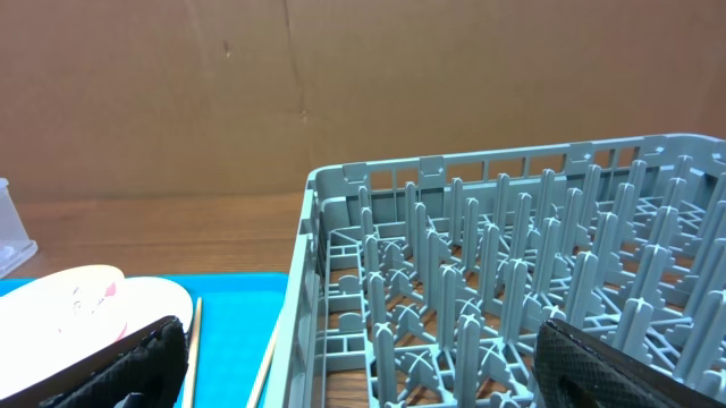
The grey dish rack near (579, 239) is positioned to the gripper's right.
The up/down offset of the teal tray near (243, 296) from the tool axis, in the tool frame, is 19 centimeters down.
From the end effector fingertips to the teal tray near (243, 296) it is 34 centimeters.
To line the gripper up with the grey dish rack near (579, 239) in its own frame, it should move 24 centimeters right and 14 centimeters down.
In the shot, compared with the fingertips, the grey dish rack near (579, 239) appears higher.
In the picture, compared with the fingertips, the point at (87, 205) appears higher.
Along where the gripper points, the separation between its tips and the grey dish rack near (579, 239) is 28 centimeters.
